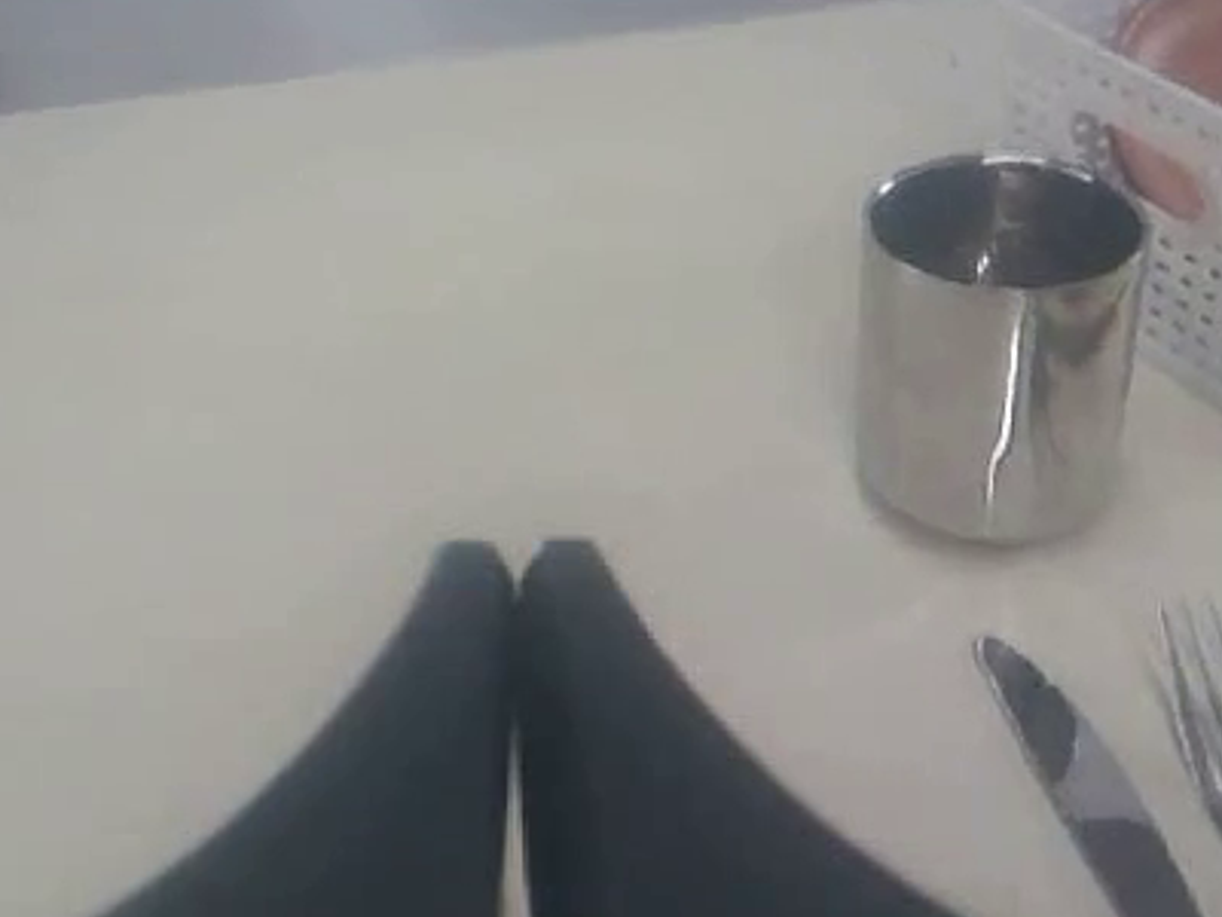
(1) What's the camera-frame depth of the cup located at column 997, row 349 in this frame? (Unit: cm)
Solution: Roughly 34.1cm from the viewpoint.
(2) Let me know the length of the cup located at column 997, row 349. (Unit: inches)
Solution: close to 3.8in
